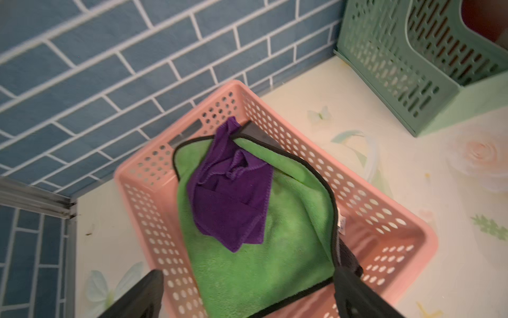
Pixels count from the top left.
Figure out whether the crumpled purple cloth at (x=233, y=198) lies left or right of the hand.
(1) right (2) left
(2)
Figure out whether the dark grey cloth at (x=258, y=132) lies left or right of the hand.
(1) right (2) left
(1)
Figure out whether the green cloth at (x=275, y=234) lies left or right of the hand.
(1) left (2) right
(2)
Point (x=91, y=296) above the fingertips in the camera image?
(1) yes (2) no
(2)
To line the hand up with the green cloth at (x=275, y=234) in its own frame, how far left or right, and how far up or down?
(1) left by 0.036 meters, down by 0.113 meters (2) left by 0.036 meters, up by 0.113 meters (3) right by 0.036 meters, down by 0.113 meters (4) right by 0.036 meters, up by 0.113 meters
(3)
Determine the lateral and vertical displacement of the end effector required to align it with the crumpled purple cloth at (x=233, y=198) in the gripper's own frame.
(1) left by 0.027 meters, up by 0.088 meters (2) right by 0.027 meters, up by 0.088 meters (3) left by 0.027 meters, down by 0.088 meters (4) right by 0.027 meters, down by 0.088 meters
(3)
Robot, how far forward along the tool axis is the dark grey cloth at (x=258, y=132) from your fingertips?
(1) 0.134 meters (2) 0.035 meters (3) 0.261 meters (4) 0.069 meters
(3)
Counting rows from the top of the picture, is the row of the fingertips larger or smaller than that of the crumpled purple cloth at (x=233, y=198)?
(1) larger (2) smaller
(1)
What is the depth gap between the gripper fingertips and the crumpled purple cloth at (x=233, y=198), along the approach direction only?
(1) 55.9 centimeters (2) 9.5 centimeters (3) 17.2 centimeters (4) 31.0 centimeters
(3)
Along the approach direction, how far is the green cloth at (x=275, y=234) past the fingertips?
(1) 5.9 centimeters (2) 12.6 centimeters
(2)
